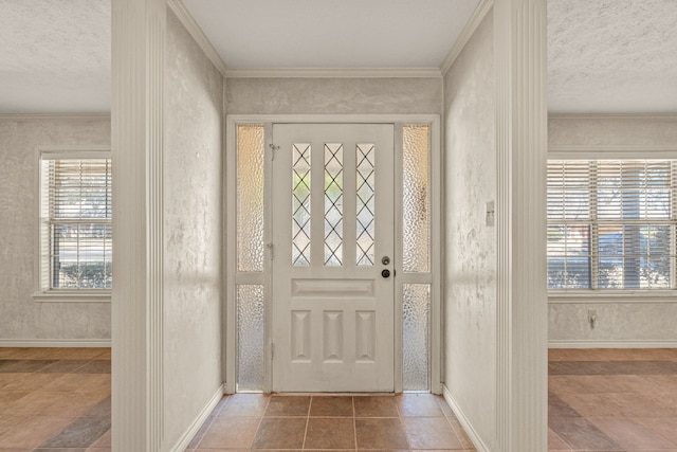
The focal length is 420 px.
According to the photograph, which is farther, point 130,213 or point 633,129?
point 633,129

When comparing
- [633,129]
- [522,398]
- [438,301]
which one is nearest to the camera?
[522,398]

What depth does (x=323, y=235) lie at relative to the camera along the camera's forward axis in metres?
3.34

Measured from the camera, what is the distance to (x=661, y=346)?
457cm

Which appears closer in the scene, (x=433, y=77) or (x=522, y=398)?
(x=522, y=398)

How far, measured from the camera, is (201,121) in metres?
2.83

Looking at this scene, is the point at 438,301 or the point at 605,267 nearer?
the point at 438,301

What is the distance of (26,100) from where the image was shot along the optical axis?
411cm

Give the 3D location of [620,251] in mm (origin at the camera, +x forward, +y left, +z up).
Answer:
(4637, -3115, -280)

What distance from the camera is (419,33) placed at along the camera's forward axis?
107 inches

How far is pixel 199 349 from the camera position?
2764 millimetres

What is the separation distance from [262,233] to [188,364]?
1174 mm

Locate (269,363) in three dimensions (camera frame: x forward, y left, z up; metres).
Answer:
(3.33, 0.55, -1.09)

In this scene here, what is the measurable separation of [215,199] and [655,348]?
15.9ft

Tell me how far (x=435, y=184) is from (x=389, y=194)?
0.36m

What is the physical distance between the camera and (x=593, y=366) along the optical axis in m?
3.98

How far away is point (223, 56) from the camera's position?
3.09 meters

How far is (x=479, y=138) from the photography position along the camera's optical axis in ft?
8.02

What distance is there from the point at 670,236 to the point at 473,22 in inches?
149

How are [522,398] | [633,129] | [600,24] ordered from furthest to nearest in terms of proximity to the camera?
[633,129] → [600,24] → [522,398]

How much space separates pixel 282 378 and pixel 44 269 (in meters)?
3.20

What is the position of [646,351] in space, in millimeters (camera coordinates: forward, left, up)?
(4461, -3278, -1338)

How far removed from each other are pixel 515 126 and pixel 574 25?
1.30 meters
